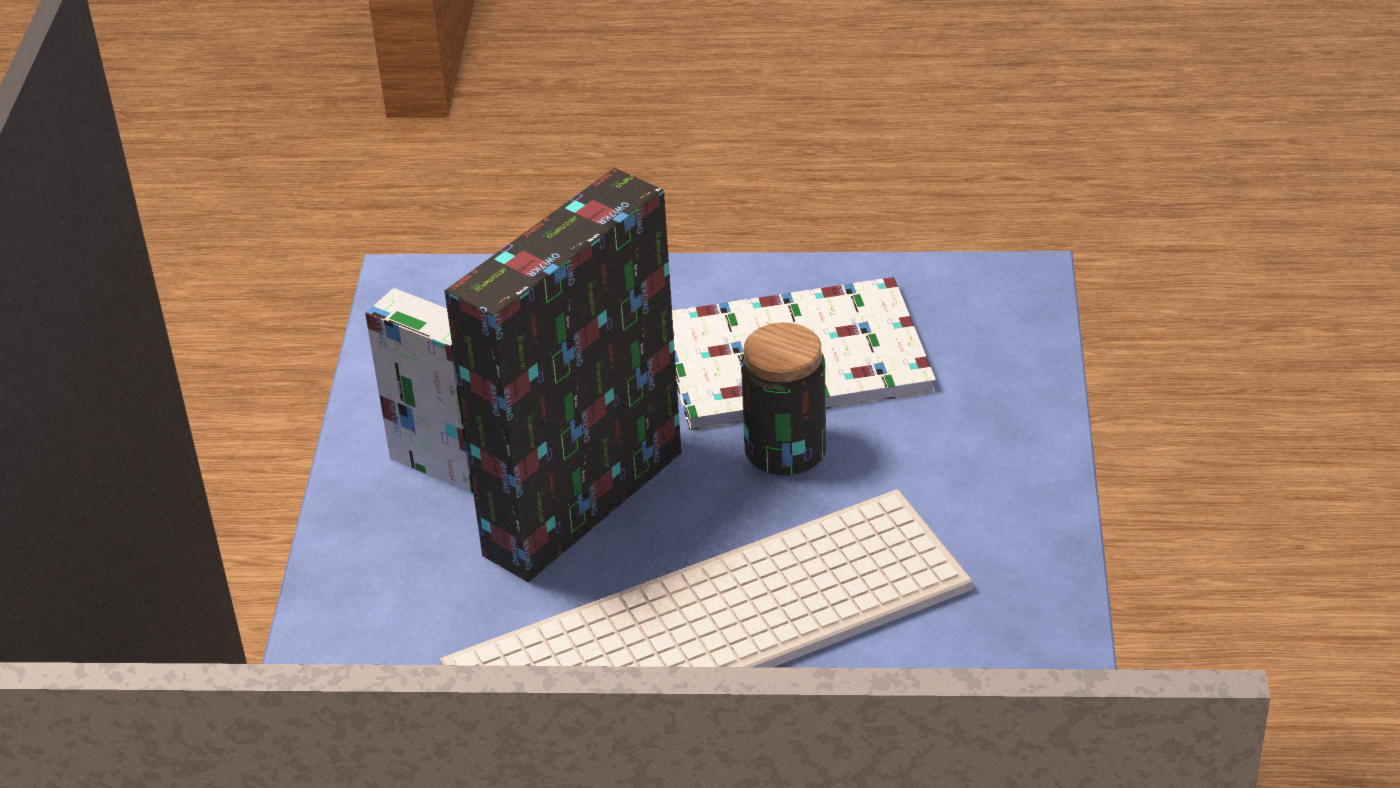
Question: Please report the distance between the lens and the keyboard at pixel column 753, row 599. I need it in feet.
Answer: 6.8

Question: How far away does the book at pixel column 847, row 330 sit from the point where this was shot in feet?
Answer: 7.6

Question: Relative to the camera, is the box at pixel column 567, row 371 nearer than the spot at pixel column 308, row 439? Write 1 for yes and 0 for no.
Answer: 1

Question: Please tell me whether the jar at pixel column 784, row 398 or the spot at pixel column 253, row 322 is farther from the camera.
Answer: spot at pixel column 253, row 322

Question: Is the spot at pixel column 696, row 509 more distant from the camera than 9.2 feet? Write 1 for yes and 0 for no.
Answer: 0

